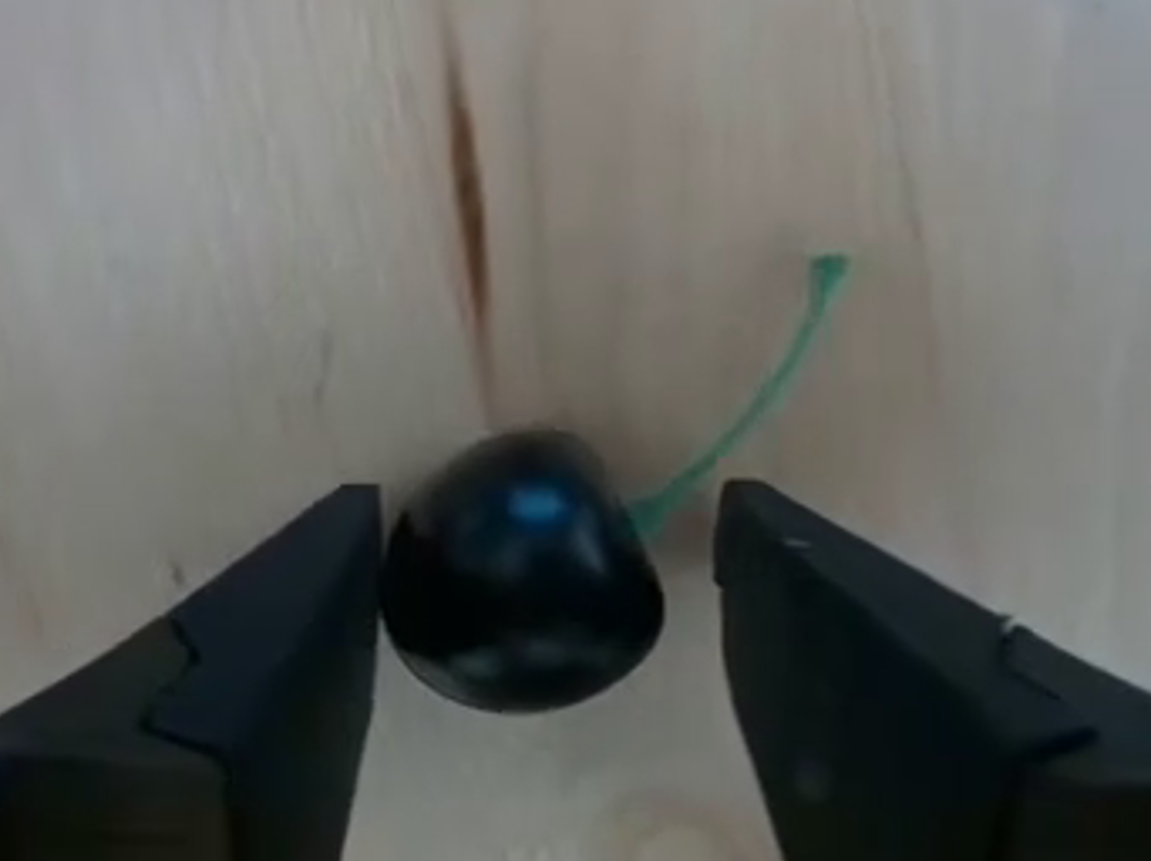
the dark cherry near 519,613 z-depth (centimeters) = 9.6
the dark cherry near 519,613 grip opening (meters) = 0.025
